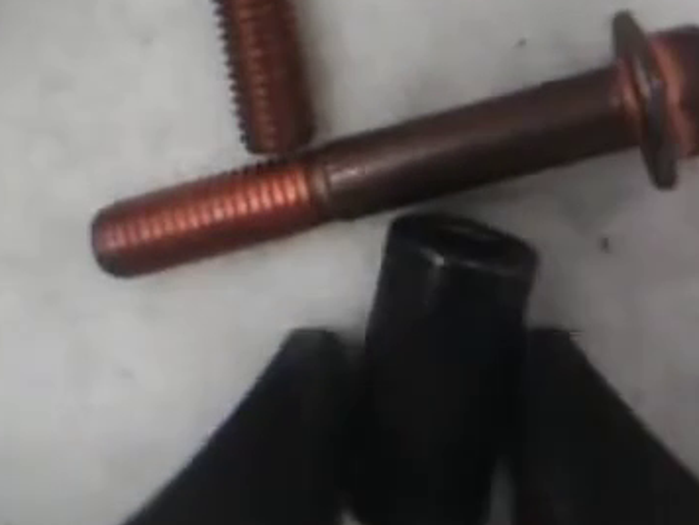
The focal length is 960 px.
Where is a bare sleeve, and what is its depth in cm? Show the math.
Location: (448, 293)
Edge pixels: (359, 365), (514, 392)
Apparent span = sqrt((514 - 359)^2 + (392 - 365)^2) = 157 px
Actual span: about 1.8 cm
Depth = focal length * actual span / apparent span = 960 * 1.8 / 157 = 11.0 cm
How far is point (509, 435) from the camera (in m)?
0.111
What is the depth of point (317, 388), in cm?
9.8
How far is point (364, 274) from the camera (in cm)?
12.0
